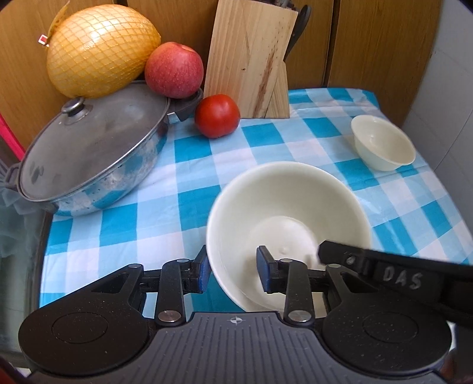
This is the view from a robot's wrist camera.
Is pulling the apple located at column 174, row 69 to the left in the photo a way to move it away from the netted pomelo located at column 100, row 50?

no

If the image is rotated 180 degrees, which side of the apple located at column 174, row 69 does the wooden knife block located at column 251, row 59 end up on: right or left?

left

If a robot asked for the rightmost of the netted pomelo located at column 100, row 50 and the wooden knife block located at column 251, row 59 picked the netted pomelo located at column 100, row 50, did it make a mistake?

yes

